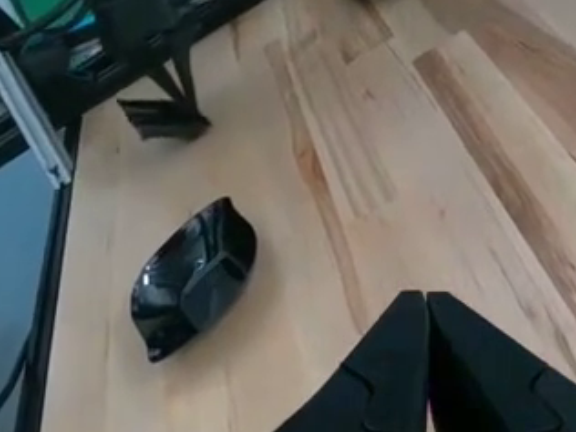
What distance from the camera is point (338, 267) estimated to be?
0.34m

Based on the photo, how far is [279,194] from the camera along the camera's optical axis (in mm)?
408

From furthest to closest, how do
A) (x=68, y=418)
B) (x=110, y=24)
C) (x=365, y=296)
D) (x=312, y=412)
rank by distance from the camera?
(x=110, y=24) → (x=68, y=418) → (x=365, y=296) → (x=312, y=412)

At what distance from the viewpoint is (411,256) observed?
0.32 metres

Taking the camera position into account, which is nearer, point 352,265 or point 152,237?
point 352,265

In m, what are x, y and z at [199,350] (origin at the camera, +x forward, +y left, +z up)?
(0.361, 0.051, -0.080)

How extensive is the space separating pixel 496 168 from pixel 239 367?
0.18 metres

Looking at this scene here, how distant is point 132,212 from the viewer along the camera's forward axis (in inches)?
19.36

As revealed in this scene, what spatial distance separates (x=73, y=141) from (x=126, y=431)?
0.36 m

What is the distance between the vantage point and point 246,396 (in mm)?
322

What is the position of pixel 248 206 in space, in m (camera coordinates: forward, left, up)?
(0.416, 0.025, 0.006)

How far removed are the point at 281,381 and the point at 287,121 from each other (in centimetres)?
21.1

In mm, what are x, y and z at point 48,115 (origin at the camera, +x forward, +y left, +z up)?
(645, 241, 103)

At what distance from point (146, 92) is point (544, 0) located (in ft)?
1.27

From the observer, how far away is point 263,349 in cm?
33.6

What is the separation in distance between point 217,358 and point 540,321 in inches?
7.19

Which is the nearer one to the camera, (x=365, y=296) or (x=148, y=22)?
(x=365, y=296)

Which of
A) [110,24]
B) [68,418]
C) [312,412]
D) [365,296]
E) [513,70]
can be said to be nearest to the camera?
[312,412]

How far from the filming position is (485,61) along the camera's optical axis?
37.6 centimetres

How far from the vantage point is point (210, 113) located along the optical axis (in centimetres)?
52.0

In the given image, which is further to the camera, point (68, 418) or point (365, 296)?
point (68, 418)

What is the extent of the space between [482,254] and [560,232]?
0.04 meters

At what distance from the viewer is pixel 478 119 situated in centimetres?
35.0
